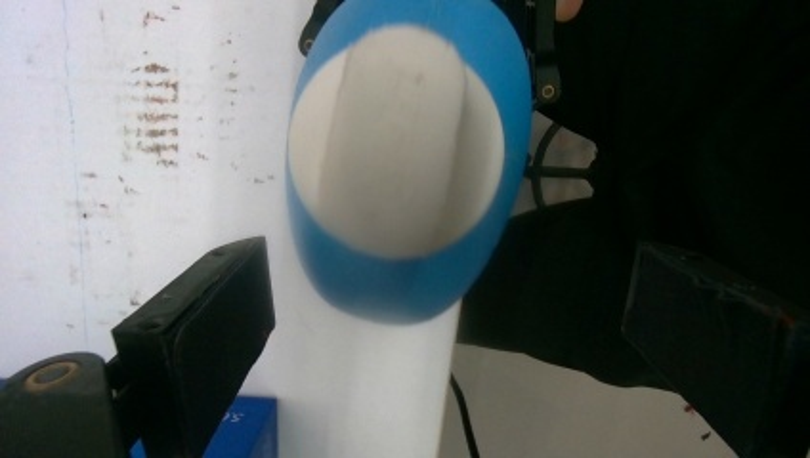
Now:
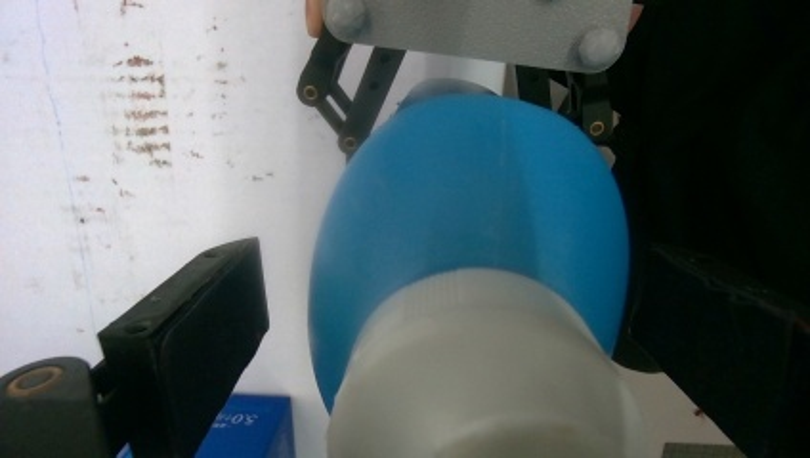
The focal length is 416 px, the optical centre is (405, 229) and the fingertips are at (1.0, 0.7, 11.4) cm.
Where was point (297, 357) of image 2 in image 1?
[285, 359]
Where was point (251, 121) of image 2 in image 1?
[256, 127]
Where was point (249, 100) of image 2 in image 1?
[256, 107]
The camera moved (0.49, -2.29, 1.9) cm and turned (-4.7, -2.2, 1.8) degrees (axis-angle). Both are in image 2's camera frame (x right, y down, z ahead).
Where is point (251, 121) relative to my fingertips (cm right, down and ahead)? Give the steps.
In image 1: (256, 127)
Lens distortion: small
With the camera's turn undone = (256, 127) rotated by (4.7, 2.2, -1.8) degrees = (267, 96)
Disparity in y = 96 - 121 = -25 px
Pixels from centre = 96 - 229 = -133 px
Depth = (focal length × move down - pixels from centre × move ahead) / disparity = (416 × (-2.29) - (-133) × 1.9) / (-25) = (-952.64 - (-252.7)) / (-25) = -699.94 / (-25) = 28.0 cm
Right of the camera = (x - centre x) × depth / focal length = (251 - 405) × 28.0 / 416 = -10.4 cm
Down from the camera = (y - centre y) × depth / focal length = (121 - 229) × 28.0 / 416 = -7.3 cm
From the fingertips = (right, down, depth) - fingertips = (-10.4, -7.3, 28.0) - (1.0, 0.7, 11.4) = (-11.4, -8.0, 16.6) cm
Between the fingers? no
